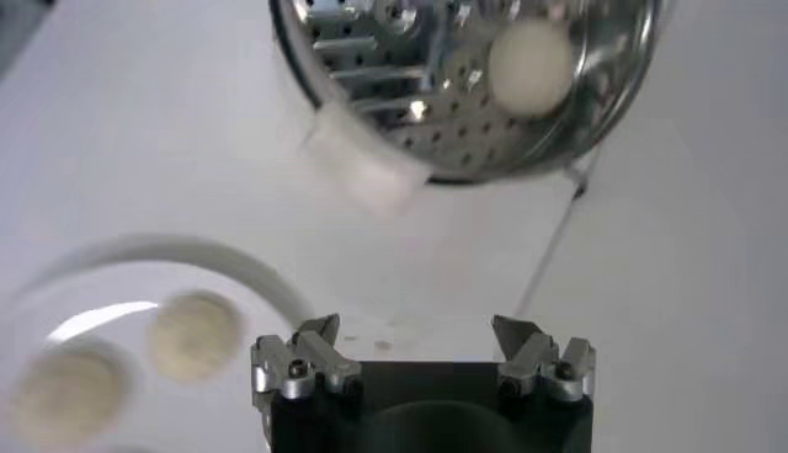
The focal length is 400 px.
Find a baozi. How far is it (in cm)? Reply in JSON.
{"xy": [530, 63], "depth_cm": 31.8}
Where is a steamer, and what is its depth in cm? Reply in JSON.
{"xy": [371, 49], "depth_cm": 31.6}
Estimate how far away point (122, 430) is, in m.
0.40
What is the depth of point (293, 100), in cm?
43.8
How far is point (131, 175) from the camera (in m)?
0.39
